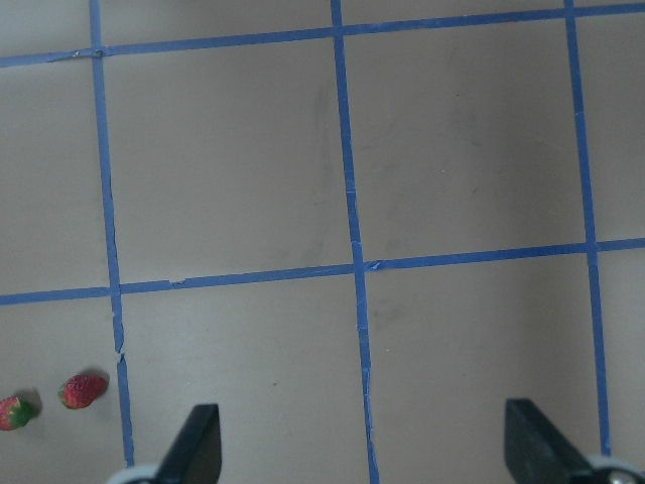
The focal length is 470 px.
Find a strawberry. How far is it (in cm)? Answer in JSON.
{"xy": [82, 388], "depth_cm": 44.0}
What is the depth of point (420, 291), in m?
0.467
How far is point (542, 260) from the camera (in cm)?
46.8
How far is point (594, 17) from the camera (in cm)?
46.6
